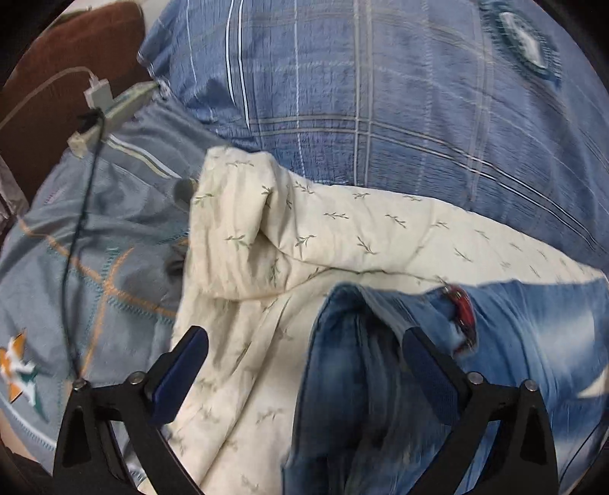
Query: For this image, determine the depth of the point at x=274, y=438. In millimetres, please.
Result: Close to 151mm.
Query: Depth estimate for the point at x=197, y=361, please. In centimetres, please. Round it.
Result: The depth is 9cm.
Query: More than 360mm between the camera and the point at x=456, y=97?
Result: No
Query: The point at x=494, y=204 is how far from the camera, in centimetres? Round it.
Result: 23cm or so.
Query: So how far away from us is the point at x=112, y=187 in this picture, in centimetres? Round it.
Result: Approximately 17cm.
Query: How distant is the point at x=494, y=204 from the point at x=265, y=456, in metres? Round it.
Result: Approximately 0.39m.
